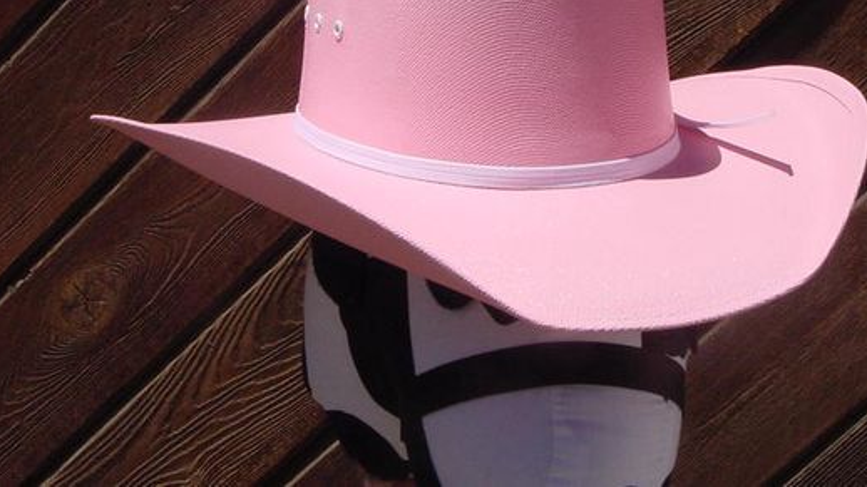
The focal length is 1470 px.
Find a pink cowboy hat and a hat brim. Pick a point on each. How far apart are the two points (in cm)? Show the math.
Pink cowboy hat: at (536, 106), depth ≈ 68.8 cm
Hat brim: at (589, 233), depth ≈ 66.0 cm
Offset across the image ≈ 6.1 cm
Depth offset = 68.8 - 66.0 = 2.8 cm
Distance = √(offset across the image² + depth offset²) = √(6.1² + 2.8²) = 6.7 cm
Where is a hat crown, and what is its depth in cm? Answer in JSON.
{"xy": [489, 9], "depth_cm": 68.1}
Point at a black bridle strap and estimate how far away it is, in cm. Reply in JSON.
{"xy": [549, 372], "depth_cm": 66.9}
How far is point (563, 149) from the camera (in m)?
0.694
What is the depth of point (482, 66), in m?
0.683
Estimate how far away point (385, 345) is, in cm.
70.8
